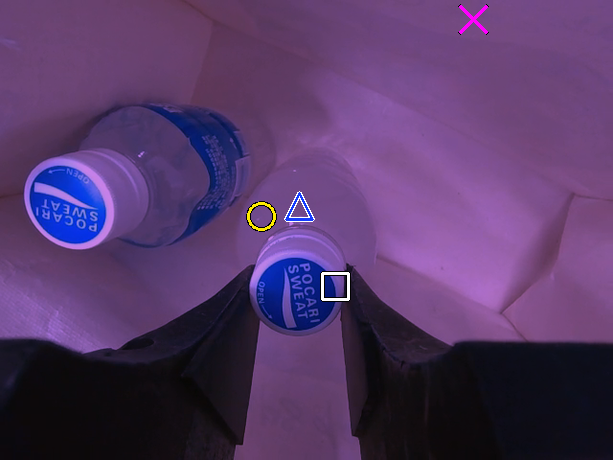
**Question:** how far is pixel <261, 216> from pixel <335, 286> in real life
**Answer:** Approx. 63 mm

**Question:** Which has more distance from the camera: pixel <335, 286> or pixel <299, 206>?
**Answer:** Pixel <299, 206>

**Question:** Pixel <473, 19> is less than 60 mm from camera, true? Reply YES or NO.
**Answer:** NO

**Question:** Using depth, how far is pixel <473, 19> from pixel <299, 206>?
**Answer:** Approx. 96 mm

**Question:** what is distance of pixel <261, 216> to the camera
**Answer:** Approx. 166 mm

